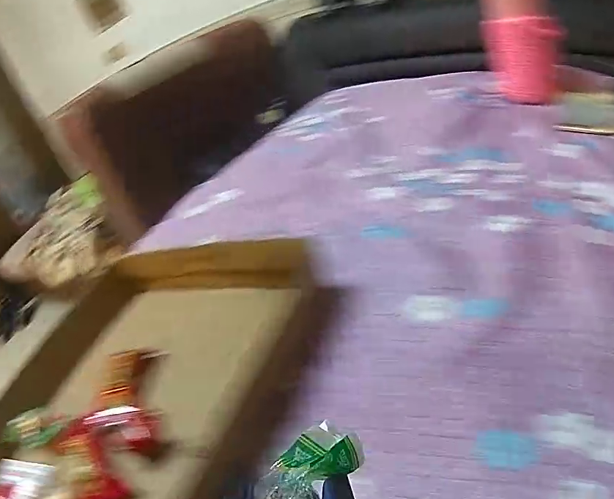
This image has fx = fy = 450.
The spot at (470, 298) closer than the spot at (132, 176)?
yep

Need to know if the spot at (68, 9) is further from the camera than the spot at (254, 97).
yep

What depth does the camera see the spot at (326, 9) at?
About 1.55 meters from the camera.

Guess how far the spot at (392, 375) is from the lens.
About 0.23 meters.

